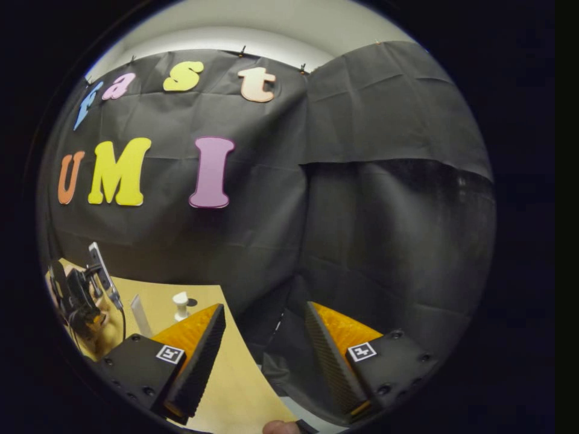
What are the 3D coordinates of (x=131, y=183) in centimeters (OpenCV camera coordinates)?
(-64.7, -18.2, 62.0)

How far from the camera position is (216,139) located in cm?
76.9

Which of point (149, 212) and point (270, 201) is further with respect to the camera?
point (270, 201)

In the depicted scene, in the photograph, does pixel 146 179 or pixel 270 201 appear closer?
pixel 146 179

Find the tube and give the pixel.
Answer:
(140, 314)

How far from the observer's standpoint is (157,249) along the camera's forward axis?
702 millimetres

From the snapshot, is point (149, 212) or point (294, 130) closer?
point (149, 212)

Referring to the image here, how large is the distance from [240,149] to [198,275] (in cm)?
68.1

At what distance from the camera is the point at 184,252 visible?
76.0cm

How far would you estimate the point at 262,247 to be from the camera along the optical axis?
36.53 inches

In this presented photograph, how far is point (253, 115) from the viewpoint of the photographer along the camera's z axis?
0.84 metres

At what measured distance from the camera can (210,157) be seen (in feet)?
2.51

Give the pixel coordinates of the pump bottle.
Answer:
(180,304)

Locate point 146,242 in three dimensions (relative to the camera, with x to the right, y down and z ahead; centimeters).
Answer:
(-60.4, 11.0, 67.4)

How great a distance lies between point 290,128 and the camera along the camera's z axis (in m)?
0.96

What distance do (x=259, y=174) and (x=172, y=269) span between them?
636 millimetres

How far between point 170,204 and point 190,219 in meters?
0.12

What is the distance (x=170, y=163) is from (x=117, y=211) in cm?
33.9

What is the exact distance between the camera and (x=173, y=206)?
28.33 inches
